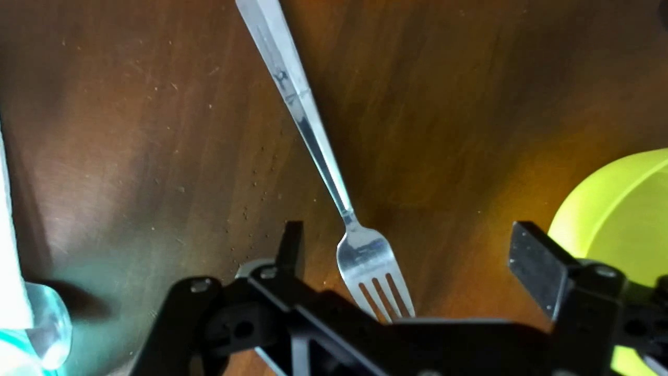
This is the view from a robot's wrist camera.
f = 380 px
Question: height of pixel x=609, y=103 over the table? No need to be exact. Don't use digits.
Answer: zero centimetres

